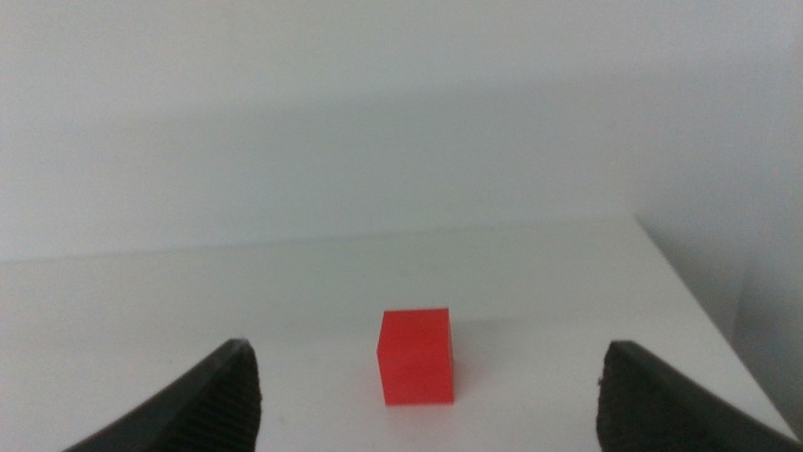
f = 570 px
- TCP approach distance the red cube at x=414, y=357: 22.9 cm
